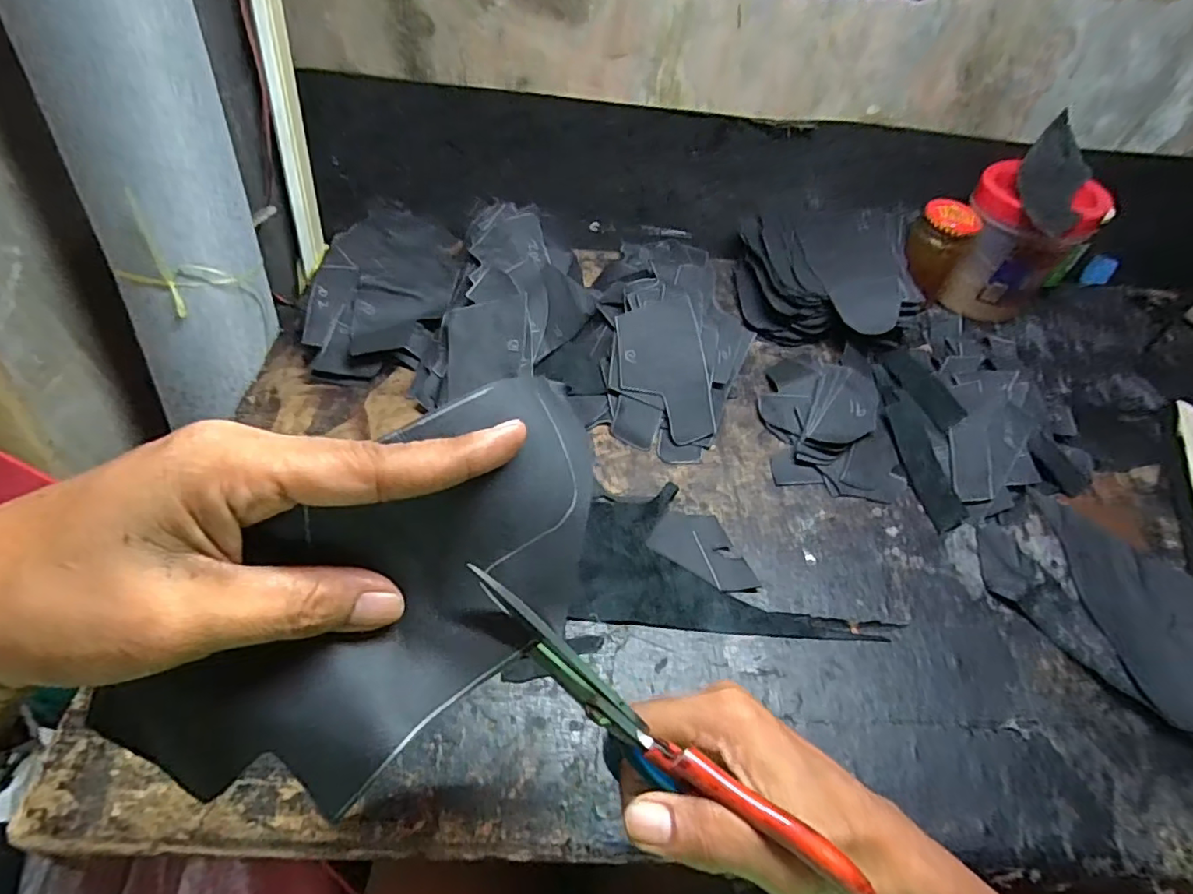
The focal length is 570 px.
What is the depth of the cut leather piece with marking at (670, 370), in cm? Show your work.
Endpoints: (649, 299), (685, 445)
Actual size ≈ 14.0 cm
Size in pixels = sqrt((685 - 649)^2 + (445 - 299)^2) = 150 px
Depth = focal length * actual size / size in pixels = 570 * 14.0 / 150 = 53.2 cm
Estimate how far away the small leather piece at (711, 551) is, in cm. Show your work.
Endpoints: (658, 522), (761, 584)
Actual size ≈ 9.6 cm
Size in pixels = sqrt((761 - 658)^2 + (584 - 522)^2) = 120 px
Depth = focal length * actual size / size in pixels = 570 * 9.6 / 120 = 45.6 cm
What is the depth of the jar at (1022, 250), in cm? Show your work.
Endpoints: (1021, 159), (970, 318)
Actual size ≈ 18.5 cm
Size in pixels = sqrt((1021 - 970)^2 + (318 - 159)^2) = 167 px
Depth = focal length * actual size / size in pixels = 570 * 18.5 / 167 = 63.1 cm
